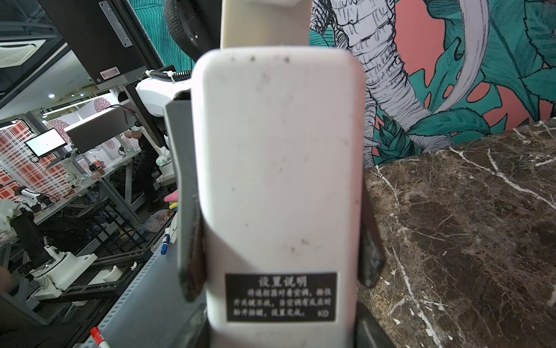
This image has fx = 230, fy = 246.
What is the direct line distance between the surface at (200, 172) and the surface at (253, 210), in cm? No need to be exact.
Around 2 cm.
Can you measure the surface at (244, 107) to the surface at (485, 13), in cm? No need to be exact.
Around 65 cm.
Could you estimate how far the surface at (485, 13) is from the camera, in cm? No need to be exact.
Around 47 cm.
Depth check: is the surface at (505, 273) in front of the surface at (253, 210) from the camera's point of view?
No.
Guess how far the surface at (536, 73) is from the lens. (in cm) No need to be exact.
Around 50 cm.
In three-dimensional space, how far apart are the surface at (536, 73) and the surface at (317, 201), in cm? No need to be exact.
Around 72 cm.
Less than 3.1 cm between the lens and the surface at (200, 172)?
No.
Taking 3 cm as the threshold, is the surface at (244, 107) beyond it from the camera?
Yes.
